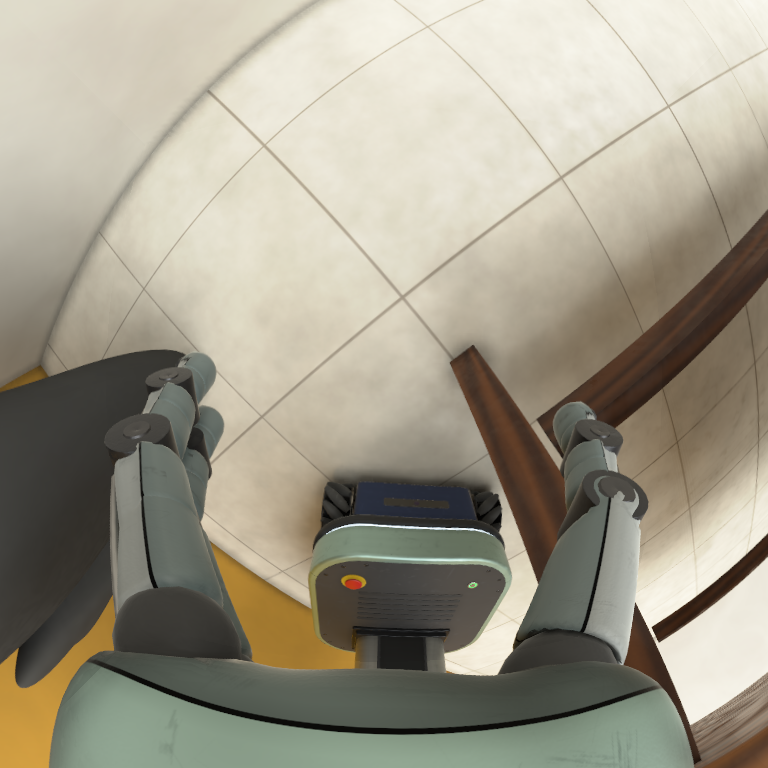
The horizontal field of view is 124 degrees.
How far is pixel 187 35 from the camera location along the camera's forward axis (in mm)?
298

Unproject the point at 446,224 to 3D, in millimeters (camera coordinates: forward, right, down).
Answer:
(590, 113, -289)

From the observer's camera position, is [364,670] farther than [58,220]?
No

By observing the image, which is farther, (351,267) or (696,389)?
(696,389)

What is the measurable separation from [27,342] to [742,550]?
3.16 m

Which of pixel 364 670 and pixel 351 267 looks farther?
pixel 351 267

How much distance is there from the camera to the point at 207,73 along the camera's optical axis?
423 millimetres

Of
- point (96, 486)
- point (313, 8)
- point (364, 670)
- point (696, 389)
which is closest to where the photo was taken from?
point (364, 670)

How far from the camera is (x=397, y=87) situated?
1.589 feet

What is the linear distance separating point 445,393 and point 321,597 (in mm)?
504

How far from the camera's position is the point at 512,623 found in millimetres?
1116

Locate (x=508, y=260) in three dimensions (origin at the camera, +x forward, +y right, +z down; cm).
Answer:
(61.2, 23.5, -23.3)

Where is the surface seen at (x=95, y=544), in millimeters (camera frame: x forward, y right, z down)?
(378, -446, 248)

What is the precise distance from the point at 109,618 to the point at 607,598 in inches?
38.34

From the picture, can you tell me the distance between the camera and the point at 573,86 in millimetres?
454

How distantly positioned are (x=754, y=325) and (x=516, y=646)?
1.24 m

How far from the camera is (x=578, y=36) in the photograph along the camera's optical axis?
0.40 metres

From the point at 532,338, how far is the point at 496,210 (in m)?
0.26

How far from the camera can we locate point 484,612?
26.08 inches

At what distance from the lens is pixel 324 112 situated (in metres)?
0.51

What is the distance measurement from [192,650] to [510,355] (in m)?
0.72

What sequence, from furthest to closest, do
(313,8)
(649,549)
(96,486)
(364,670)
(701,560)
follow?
(701,560) > (649,549) > (313,8) > (96,486) > (364,670)

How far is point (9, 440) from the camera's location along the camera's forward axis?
0.20 meters
